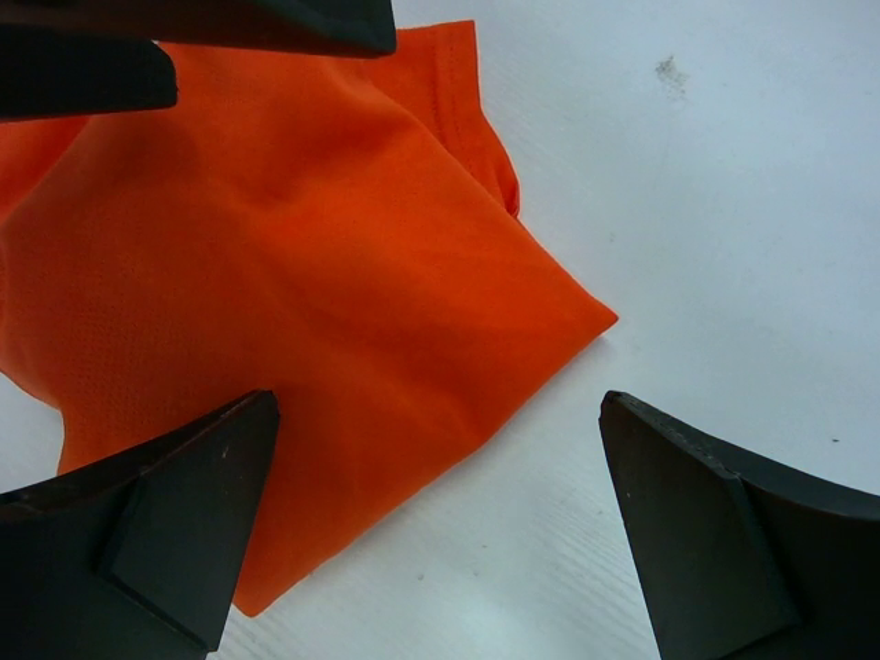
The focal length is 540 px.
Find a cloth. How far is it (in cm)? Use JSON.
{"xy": [300, 233], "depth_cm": 16.4}
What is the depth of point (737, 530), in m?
0.079
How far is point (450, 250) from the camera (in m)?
0.180
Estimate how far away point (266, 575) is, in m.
0.149
